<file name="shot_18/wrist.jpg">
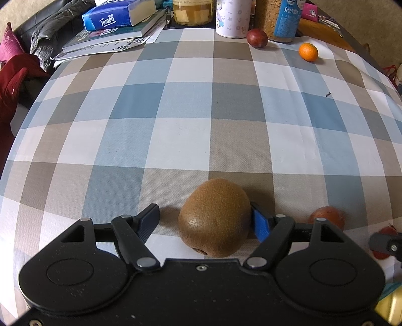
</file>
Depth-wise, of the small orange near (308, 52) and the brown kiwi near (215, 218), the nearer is the brown kiwi.
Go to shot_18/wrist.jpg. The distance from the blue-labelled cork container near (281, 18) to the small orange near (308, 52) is 8.2 centimetres.
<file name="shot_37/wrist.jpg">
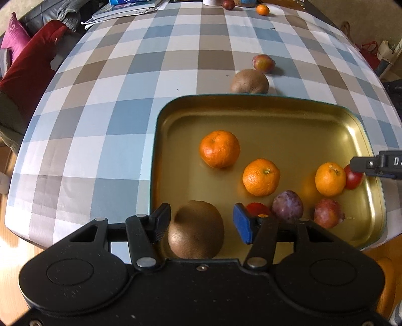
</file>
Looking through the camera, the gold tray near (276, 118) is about 25.0 centimetres away.
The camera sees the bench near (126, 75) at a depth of 29.4 centimetres.
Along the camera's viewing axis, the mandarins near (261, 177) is 18.9 centimetres out.
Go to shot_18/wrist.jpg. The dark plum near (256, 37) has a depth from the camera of 26.3 centimetres.
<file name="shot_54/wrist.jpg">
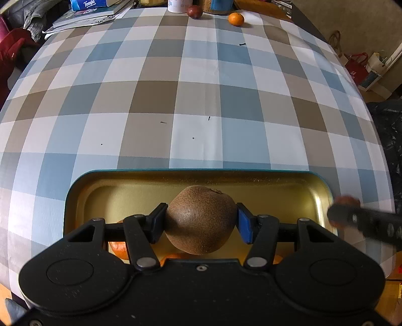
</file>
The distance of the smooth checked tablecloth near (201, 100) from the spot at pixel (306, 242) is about 23.6 centimetres.
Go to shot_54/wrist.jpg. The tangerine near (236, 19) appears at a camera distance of 34.4 centimetres.
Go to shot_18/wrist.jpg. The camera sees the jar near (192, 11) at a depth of 29.1 centimetres.
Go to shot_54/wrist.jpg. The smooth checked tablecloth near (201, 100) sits 26.2 centimetres from the camera.
